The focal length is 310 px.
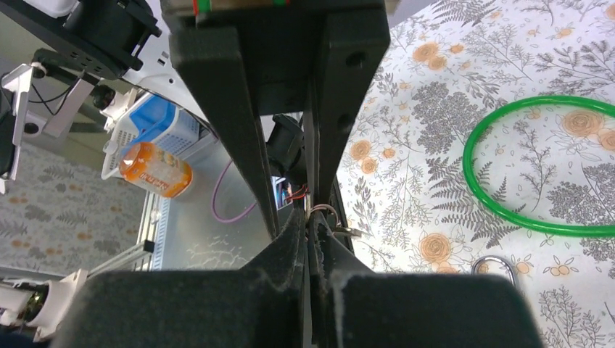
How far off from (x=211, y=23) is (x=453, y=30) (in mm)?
592

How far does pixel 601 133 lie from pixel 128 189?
2.530 meters

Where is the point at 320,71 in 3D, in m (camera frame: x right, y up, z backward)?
(0.004, 0.040, -0.119)

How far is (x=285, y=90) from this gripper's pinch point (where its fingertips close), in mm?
62

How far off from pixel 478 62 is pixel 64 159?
239.0cm

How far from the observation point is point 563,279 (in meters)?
0.331

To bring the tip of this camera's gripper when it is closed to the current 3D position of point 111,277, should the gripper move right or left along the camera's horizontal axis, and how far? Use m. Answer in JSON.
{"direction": "left", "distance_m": 0.021}

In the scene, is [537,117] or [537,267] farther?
[537,117]

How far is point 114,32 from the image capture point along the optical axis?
33.1 cm

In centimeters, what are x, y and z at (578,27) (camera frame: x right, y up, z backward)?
(38.1, 21.3, -44.1)

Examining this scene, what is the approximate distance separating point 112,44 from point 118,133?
2.677 ft

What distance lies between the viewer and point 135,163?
0.706 meters

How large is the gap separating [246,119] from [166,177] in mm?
711

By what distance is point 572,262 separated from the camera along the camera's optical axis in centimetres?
33.3

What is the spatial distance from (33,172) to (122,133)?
1290 millimetres

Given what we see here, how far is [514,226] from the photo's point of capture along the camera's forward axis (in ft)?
1.237

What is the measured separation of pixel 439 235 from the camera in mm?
420

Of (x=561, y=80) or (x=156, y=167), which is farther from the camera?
(x=156, y=167)

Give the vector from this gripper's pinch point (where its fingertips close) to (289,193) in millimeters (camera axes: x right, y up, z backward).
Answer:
(-39, -12, -453)

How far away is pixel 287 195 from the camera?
0.605m

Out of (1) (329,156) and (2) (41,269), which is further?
(2) (41,269)

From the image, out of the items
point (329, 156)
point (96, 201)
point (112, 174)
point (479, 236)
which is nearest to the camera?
point (329, 156)

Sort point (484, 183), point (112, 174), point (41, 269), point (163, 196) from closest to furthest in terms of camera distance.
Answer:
point (484, 183)
point (163, 196)
point (112, 174)
point (41, 269)

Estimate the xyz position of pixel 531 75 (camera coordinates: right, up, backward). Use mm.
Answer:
(319, 148, -448)

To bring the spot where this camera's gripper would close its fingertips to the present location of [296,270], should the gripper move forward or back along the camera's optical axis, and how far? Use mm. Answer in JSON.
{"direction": "back", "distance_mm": 70}

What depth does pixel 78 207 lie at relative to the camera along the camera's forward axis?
6.362ft

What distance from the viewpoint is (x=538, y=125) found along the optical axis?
0.413m
